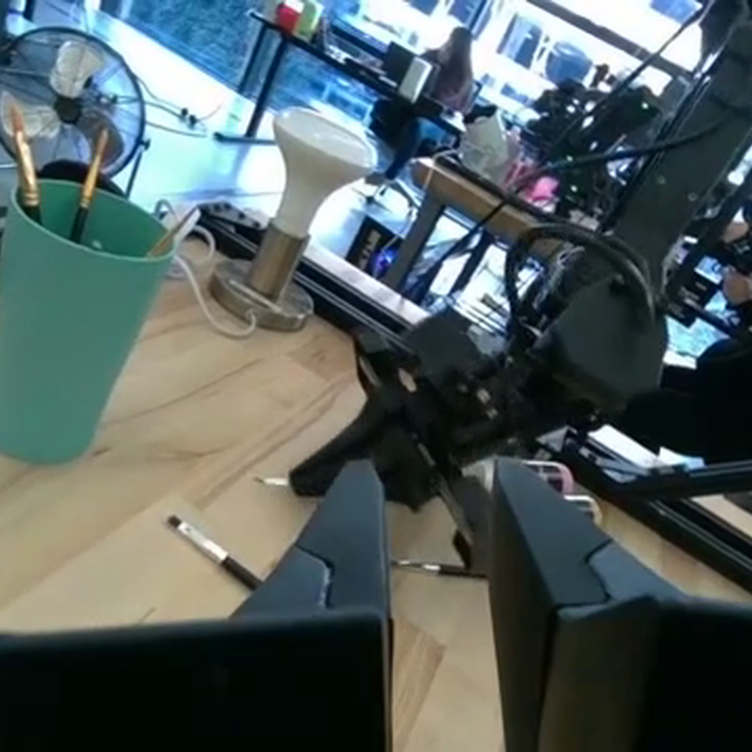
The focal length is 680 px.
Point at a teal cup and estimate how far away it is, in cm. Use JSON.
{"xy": [78, 289], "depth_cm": 30.0}
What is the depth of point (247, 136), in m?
4.209
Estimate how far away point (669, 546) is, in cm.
60.8
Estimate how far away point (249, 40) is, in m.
4.072
